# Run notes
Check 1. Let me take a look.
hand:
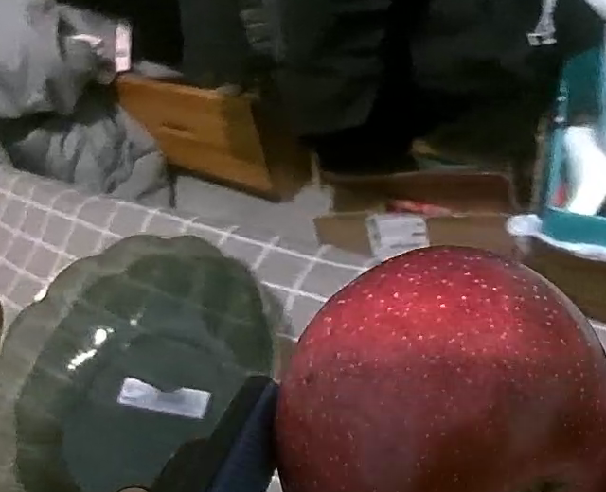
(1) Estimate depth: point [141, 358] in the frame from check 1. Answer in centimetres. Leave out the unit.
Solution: 43
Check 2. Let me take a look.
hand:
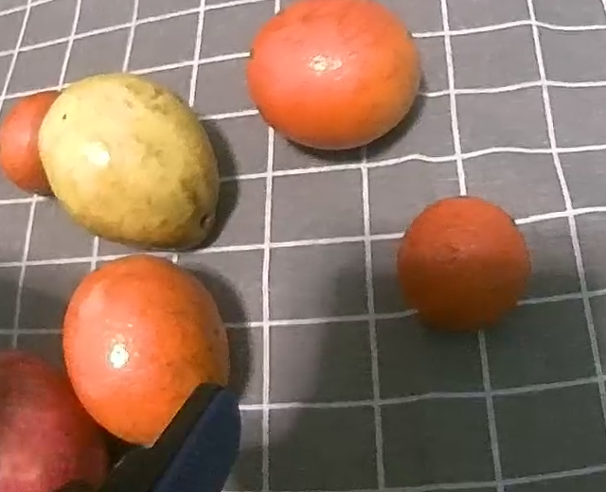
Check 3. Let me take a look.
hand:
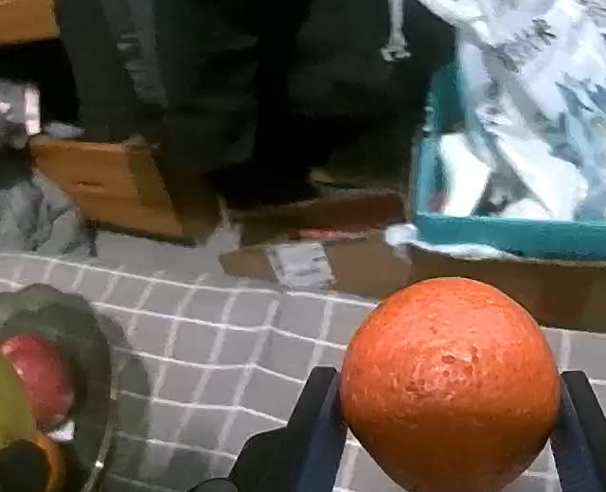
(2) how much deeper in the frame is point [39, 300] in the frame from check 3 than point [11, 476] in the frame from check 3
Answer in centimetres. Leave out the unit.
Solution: 34
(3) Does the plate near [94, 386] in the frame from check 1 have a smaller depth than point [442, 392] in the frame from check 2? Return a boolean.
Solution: false
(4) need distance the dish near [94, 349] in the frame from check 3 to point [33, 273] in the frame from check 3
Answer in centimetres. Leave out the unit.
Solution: 12
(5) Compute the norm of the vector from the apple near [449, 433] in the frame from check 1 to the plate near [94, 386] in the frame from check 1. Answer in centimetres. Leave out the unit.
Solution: 40
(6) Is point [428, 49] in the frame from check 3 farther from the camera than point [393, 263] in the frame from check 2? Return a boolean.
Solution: true
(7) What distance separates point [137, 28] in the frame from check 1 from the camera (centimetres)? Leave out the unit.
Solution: 105
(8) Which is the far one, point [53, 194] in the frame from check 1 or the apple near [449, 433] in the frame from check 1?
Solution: point [53, 194] in the frame from check 1
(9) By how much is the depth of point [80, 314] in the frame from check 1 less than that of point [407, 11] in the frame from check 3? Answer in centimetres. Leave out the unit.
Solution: 8
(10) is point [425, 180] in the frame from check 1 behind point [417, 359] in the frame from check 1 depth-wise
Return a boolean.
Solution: true
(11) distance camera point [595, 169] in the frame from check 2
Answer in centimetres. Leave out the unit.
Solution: 21
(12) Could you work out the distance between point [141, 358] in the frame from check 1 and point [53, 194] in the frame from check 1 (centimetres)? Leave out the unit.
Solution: 22
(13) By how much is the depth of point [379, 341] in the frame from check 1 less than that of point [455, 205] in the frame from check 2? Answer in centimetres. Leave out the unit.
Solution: 9
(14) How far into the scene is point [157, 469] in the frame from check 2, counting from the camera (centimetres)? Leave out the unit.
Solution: 9
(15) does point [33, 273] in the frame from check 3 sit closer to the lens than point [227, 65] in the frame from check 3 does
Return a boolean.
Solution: true
